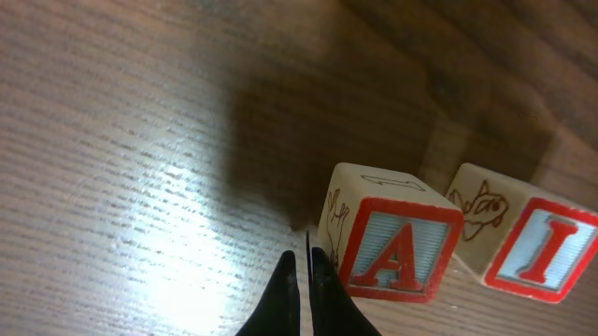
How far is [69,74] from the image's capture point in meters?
0.087

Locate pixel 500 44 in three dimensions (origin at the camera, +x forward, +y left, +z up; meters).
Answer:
(0.096, -0.066, 0.039)

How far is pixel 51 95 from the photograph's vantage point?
88mm

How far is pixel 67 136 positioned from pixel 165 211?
37mm

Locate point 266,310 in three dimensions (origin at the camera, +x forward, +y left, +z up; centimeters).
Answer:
(6.3, 0.6, -3.0)

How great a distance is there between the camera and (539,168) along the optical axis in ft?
0.362

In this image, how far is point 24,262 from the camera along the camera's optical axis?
10.2cm

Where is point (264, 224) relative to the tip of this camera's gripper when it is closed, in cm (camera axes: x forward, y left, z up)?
(1.2, 1.1, 1.4)

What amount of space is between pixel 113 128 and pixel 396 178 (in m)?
0.089

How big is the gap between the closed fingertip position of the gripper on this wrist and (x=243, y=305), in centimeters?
3.4

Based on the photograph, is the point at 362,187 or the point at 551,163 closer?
the point at 362,187

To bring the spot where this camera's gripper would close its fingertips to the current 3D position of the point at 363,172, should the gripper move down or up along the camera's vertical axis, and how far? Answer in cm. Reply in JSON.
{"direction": "up", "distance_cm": 3.3}

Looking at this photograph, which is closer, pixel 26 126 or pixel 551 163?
pixel 26 126

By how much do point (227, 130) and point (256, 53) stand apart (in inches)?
0.98

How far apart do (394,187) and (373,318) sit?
6.8 centimetres

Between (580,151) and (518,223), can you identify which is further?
(580,151)

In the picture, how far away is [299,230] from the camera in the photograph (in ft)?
0.355

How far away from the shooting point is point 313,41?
0.091 metres

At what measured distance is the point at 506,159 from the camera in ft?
0.354

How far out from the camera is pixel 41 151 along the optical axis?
0.093 m

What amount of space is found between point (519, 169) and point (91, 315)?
16.6 cm

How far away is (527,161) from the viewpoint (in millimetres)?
109

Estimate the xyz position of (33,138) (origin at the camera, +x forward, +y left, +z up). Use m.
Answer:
(0.091, 0.080, 0.008)

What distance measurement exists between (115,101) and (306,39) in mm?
60

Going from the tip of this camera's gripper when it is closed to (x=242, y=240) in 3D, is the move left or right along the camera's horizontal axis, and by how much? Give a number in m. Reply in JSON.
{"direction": "left", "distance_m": 0.019}
